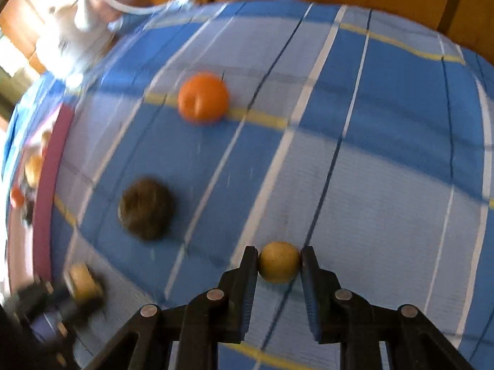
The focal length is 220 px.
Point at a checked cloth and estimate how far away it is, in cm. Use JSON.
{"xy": [391, 176], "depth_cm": 14.0}
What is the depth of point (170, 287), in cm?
13.4
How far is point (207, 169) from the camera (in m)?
0.159
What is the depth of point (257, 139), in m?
0.161
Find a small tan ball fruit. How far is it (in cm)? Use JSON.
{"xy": [278, 262], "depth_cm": 10.8}
